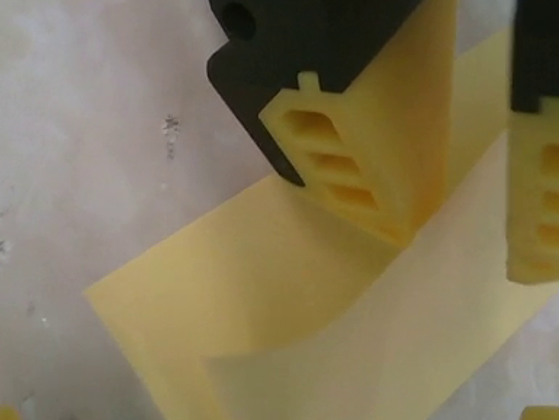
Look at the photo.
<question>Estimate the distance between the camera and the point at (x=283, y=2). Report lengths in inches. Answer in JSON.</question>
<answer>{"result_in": 3.0}</answer>
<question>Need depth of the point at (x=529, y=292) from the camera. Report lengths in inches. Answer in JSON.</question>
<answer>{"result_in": 8.4}</answer>
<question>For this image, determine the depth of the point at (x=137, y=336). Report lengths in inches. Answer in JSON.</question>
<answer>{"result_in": 5.8}</answer>
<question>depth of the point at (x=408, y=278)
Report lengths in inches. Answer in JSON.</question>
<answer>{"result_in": 7.3}</answer>
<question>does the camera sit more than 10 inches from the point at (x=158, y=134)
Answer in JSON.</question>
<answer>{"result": false}</answer>
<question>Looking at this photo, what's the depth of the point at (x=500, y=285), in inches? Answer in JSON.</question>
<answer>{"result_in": 8.1}</answer>
